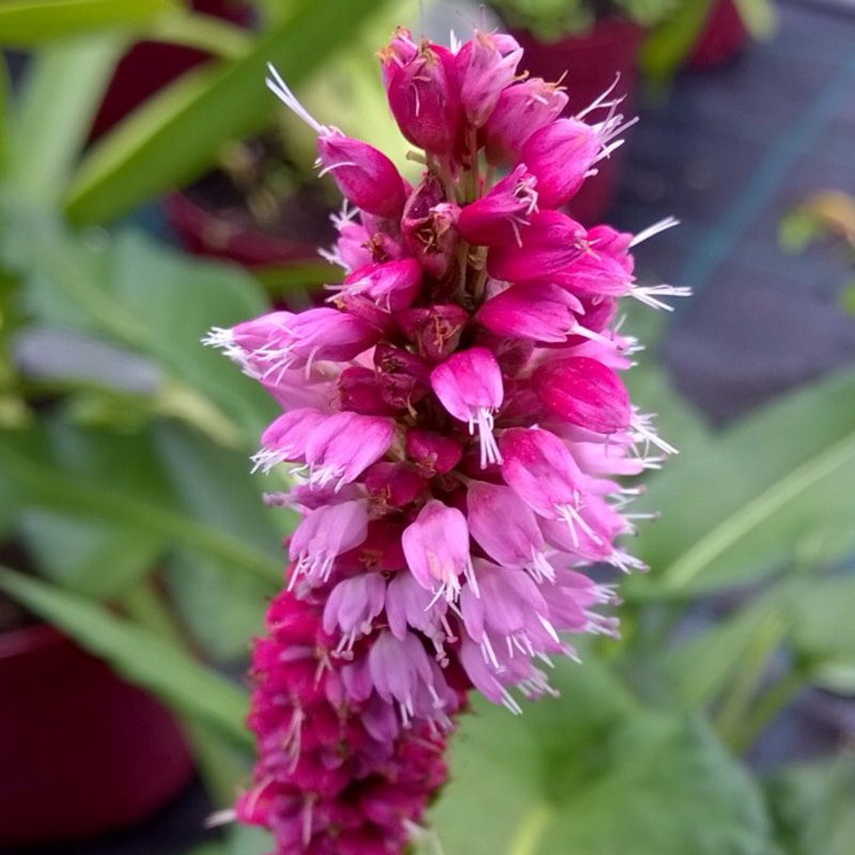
the green stem seen at x=748, y=680 width across = 4 mm.
estimated 3D distance, the green leaf seen at x=231, y=514 to the green stem seen at x=748, y=680 = 86 mm.
estimated depth of the green leaf seen at x=231, y=514 = 264 mm.
camera range to the green stem seen at x=748, y=680 = 270 mm.
